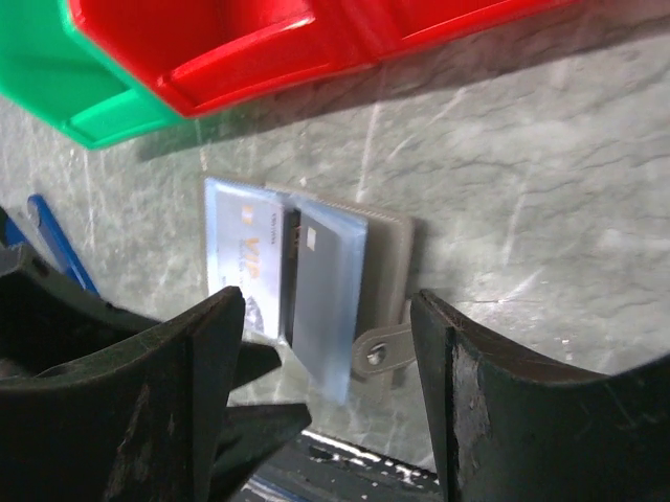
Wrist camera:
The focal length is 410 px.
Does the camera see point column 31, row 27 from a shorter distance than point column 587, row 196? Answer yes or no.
No

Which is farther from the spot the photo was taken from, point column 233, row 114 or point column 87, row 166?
Point column 87, row 166

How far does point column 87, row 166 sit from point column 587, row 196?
About 39.2cm

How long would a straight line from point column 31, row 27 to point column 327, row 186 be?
About 21.8cm

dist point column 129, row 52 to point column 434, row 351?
About 18.8cm

